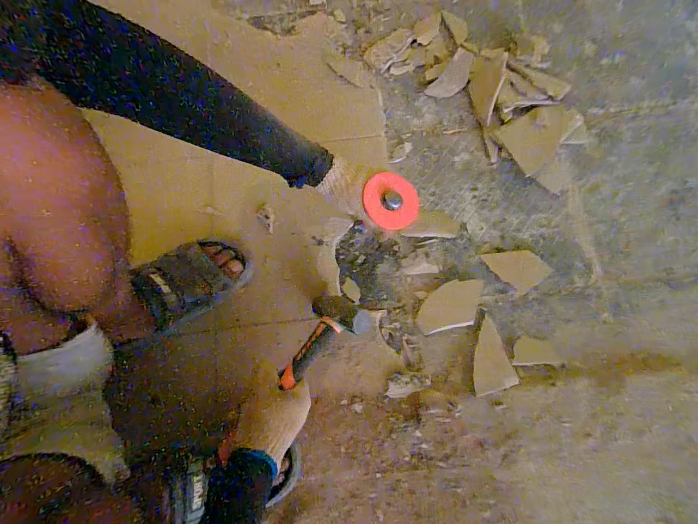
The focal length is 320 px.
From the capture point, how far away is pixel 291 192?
0.57 m

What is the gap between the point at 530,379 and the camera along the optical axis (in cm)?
48.4

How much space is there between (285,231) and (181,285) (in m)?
0.18

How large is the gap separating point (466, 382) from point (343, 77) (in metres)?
0.58

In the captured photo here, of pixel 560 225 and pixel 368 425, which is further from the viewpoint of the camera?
pixel 560 225

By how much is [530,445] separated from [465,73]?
0.65 meters

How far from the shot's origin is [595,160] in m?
0.58

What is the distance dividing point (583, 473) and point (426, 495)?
0.755 feet

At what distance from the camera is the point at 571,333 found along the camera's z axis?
0.51 m

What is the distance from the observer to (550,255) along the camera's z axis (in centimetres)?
54.2

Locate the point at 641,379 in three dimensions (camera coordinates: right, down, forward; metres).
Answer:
(0.451, 0.182, 0.478)

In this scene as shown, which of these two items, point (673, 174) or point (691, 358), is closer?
point (691, 358)

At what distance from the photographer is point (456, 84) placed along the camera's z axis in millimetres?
619

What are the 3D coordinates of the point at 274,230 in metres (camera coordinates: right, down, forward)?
(-0.129, -0.054, 0.565)

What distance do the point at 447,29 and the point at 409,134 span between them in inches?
9.32

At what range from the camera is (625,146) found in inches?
23.26

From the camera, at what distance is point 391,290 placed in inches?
21.53

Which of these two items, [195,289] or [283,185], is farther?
[283,185]

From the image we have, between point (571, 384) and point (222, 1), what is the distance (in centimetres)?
95.7

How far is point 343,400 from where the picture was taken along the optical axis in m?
0.49

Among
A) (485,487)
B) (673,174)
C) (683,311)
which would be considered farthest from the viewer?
(673,174)

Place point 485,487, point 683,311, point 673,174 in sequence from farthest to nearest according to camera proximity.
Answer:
point 673,174 > point 683,311 > point 485,487

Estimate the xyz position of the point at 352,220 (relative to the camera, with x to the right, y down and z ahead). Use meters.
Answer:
(0.007, -0.072, 0.571)
